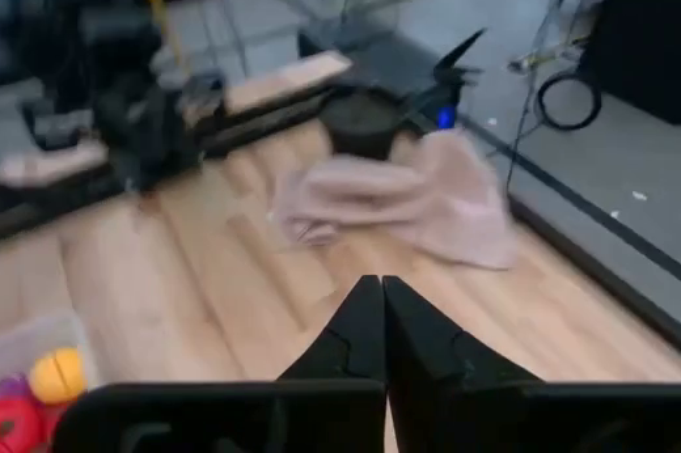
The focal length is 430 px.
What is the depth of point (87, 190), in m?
0.60
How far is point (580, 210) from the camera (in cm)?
179.3
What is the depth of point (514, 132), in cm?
209.9
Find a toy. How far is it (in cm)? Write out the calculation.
Position in the image: (56, 373)
Edge pixels: (51, 353), (61, 403)
Apparent span = √((61 − 51)² + (403 − 353)²) = 51 px
True span ≈ 4.4 cm
Depth = focal length × true span ÷ apparent span = 430 × 4.4 ÷ 51 = 37.1 cm
